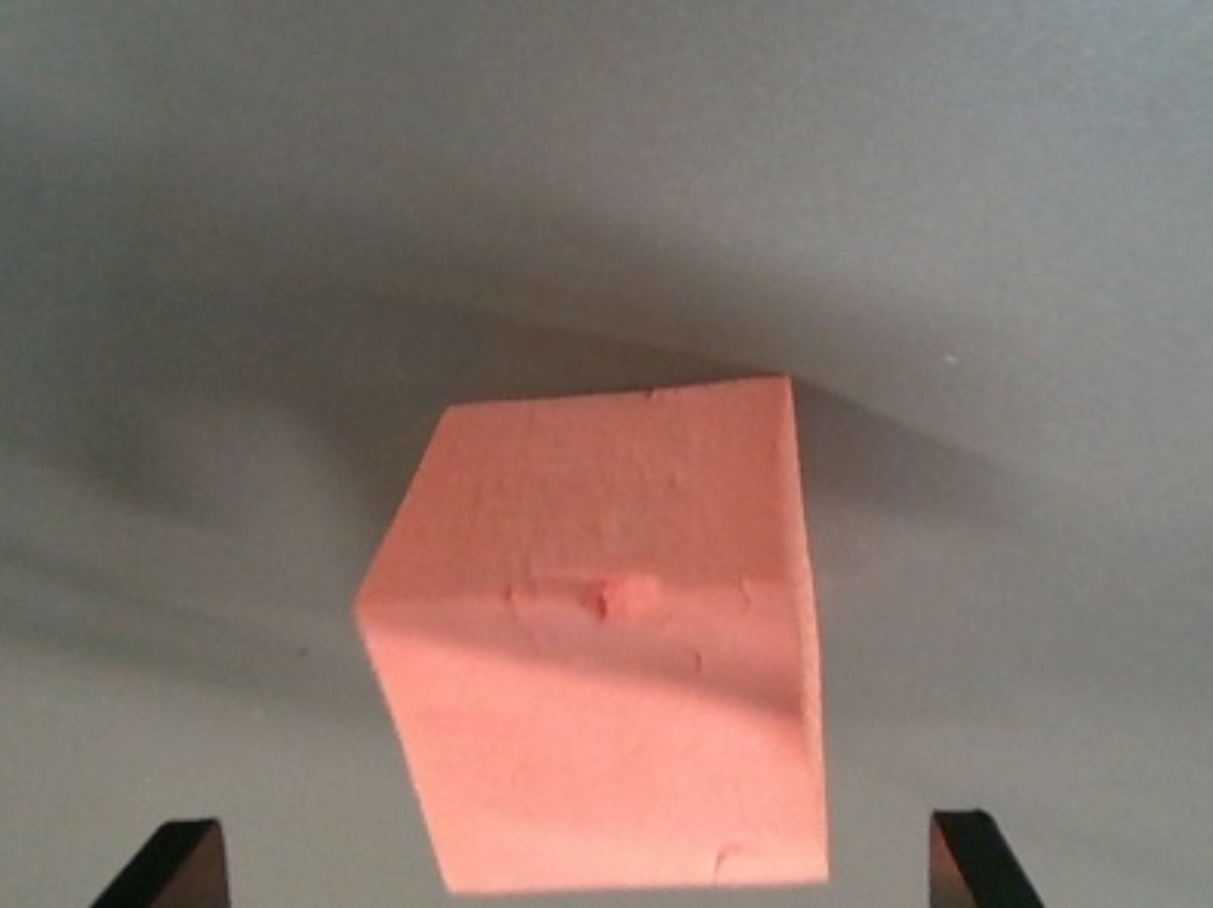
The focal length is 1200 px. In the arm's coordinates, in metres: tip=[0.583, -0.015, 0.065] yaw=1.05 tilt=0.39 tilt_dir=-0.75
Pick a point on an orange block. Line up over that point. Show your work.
Orange block: at (608, 629)
Where the gripper would land: (594, 765)
Gap right in the image ≈ 0.002 m
Gap up in the image ≈ 0.024 m
Image right, in the arm's axes = (cos(yaw), sin(yaw)) = (cos(1.05), sin(1.05)) = (0.498, 0.867)
Image up, in the arm's axes = (-sin(yaw), cos(yaw)) = (-0.867, 0.498)
Move = gap right × image right + gap up × image up = 0.002 × (0.498, 0.867) + 0.024 × (-0.867, 0.498) = (-0.020, 0.014) m
Target = tip + move = (0.583, -0.015) + (-0.020, 0.014) = (0.563, -0.001) m
Distance to move = √((-0.020)² + 0.014²) = 0.024 m
Lined up to begin with (within 0.02 m)? 0.024 ≥ 0.02, so no
